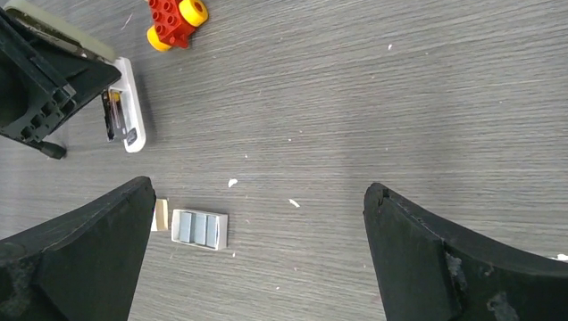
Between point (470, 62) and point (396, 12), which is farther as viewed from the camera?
point (396, 12)

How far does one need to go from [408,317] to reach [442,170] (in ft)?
0.56

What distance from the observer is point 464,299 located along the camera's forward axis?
0.08m

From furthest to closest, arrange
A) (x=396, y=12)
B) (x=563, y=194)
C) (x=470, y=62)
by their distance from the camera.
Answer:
(x=396, y=12) → (x=470, y=62) → (x=563, y=194)

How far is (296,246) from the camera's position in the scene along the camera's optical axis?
309 millimetres

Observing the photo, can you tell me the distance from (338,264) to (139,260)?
18.5 cm

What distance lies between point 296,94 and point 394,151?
9.1cm

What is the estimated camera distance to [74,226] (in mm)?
92

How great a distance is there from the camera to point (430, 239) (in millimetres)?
92

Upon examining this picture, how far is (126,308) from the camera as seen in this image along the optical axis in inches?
4.78

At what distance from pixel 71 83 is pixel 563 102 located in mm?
359

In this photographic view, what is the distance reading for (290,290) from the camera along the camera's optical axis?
1.016ft

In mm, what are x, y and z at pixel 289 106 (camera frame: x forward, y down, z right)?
(316, -44, 4)

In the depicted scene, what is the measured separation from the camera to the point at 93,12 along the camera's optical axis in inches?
18.40

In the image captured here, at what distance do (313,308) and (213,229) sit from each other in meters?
0.10

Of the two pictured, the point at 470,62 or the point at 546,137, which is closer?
the point at 546,137

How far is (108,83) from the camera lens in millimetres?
358

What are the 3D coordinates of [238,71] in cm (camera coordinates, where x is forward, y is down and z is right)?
(34.5, -8.0, -4.1)

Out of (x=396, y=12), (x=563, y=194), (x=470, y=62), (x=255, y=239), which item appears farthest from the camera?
(x=255, y=239)

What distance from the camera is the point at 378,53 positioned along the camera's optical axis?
0.28 metres

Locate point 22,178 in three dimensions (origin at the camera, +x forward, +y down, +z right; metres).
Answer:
(0.537, 0.027, -0.377)

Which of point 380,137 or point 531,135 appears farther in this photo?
point 380,137

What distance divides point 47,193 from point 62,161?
0.171 feet
